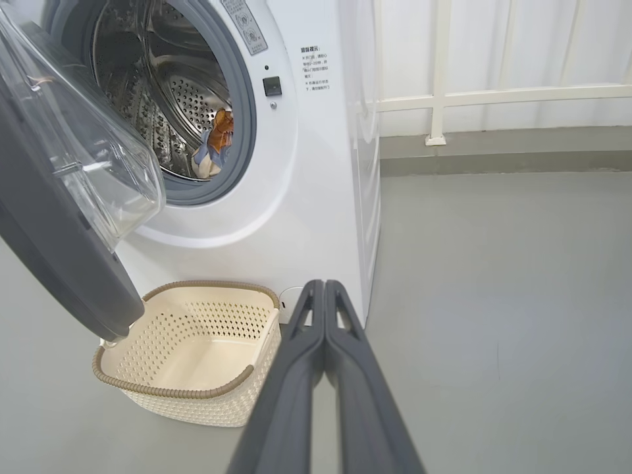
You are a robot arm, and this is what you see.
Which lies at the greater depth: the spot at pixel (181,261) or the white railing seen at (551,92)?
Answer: the white railing seen at (551,92)
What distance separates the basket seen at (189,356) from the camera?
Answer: 63.3 cm
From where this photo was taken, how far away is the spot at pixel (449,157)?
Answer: 112.0 cm
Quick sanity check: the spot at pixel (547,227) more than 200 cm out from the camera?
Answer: no
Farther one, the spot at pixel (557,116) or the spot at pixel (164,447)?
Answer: the spot at pixel (557,116)
